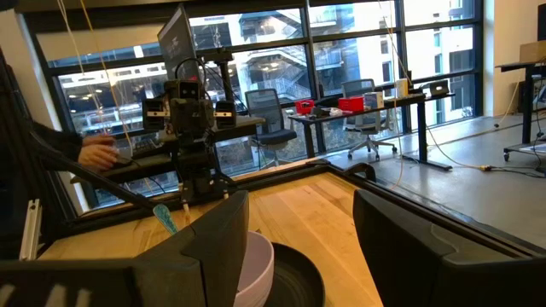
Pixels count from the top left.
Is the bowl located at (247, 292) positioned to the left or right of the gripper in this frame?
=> left
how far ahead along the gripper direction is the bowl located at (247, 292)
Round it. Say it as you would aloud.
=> four inches
